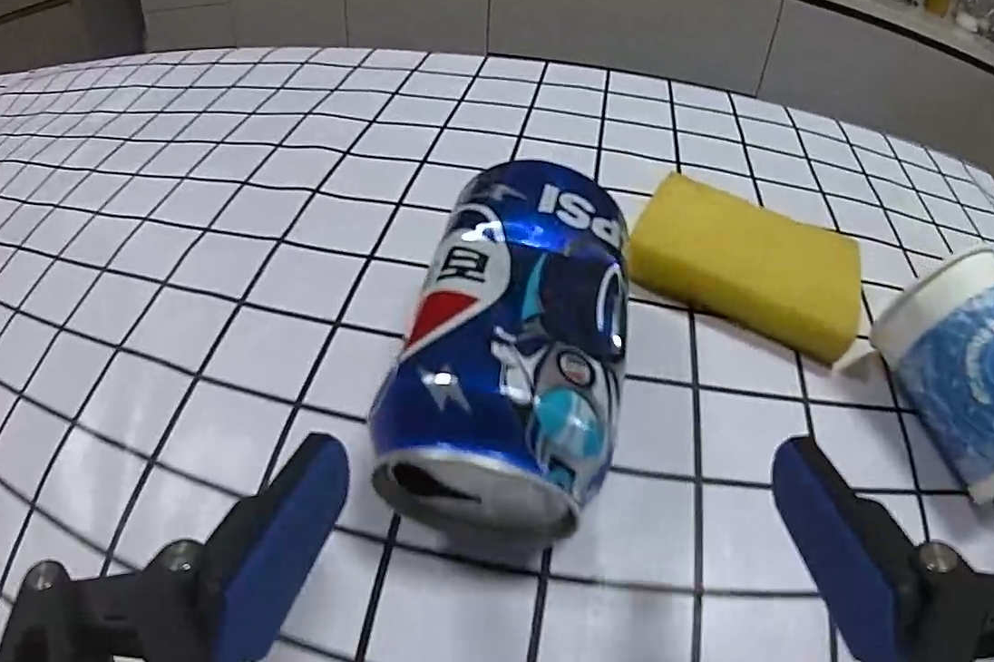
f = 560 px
Suppose the planner flips the frame vertically. Which side, right or left, holds the yellow sponge?
right
Poking the yellow sponge so it moves away from the image's vertical centre line: right or left side?
left
